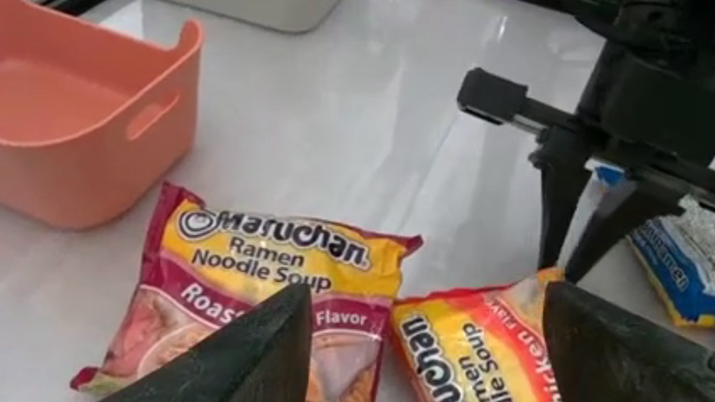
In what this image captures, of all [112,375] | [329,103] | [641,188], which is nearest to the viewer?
[112,375]

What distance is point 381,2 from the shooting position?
0.56 meters

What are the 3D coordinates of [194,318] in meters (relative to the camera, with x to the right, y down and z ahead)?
(-0.073, 0.053, 0.248)

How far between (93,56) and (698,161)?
1.253 feet

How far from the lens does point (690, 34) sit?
249 millimetres

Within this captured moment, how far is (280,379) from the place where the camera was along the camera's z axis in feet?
0.27

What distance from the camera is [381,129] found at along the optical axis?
41.6 centimetres

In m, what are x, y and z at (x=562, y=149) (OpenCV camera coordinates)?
(0.106, -0.027, 0.280)

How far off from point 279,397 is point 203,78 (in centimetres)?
39.5

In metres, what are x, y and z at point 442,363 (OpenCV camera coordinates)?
(0.039, 0.074, 0.246)

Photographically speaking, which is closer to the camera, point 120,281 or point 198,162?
point 120,281

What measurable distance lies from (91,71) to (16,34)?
0.06 meters

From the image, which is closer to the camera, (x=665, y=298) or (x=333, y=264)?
(x=333, y=264)

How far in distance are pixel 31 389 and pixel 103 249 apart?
3.37 inches

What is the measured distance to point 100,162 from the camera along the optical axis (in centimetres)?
28.7

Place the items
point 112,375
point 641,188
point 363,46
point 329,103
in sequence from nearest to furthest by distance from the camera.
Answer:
point 112,375 → point 641,188 → point 329,103 → point 363,46

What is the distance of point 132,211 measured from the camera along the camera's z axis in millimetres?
338

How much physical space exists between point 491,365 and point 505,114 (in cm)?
12.8

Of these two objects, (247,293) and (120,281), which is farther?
(120,281)

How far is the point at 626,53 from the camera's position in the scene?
0.785ft

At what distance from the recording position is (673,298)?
0.30 m

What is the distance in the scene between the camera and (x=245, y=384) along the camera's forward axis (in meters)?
0.07

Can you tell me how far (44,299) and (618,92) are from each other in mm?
302
